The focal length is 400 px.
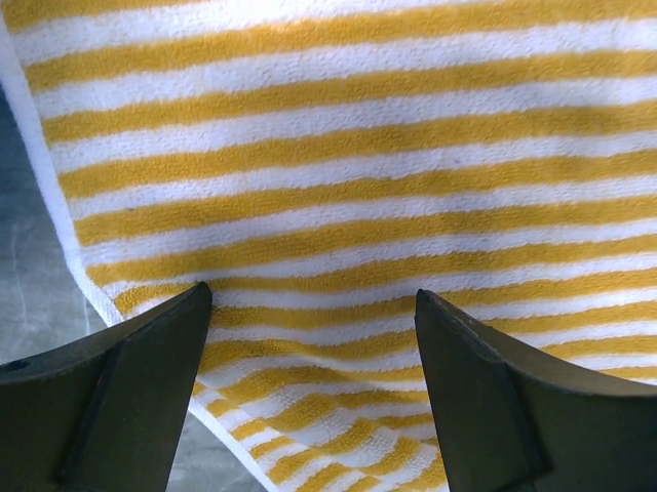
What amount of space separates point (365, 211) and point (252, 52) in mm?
62

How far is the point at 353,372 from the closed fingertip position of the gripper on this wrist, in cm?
4.4

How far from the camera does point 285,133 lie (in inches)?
5.11

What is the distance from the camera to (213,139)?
0.423ft

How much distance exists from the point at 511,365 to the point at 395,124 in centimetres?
8.3

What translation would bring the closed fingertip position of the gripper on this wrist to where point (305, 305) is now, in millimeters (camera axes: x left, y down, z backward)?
(2, 4, -6)

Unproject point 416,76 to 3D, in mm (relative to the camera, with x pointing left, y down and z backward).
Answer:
(-28, -54, -125)

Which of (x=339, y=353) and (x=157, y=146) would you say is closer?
(x=157, y=146)

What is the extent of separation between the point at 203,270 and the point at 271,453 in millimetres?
95

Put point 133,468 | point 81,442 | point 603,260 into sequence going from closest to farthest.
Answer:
1. point 81,442
2. point 133,468
3. point 603,260

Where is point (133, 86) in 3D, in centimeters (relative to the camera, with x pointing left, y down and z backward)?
(5.9, -5.0, -12.2)

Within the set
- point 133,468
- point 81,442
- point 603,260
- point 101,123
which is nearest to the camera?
point 81,442

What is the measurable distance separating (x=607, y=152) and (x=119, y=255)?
0.574 ft

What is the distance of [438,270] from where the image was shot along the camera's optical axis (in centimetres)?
15.3

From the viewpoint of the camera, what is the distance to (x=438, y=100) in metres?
0.128

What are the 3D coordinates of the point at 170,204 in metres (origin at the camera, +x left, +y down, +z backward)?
(0.053, -0.015, -0.136)

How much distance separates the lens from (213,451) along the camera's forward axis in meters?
0.190

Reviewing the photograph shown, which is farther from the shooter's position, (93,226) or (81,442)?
(93,226)

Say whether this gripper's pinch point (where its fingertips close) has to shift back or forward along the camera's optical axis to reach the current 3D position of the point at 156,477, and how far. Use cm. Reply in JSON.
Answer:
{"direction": "back", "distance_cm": 4.3}

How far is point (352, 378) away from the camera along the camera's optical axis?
0.172 metres

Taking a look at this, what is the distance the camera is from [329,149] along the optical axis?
0.132 meters

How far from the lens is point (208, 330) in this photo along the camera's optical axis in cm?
15.6

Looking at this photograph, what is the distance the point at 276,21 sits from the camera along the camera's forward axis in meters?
0.116

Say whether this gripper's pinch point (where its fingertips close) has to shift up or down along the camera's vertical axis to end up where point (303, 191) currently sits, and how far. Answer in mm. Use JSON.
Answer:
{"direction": "up", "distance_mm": 37}

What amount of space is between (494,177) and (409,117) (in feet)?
0.124

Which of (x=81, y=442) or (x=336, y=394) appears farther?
(x=336, y=394)

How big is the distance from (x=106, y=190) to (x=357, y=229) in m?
0.086
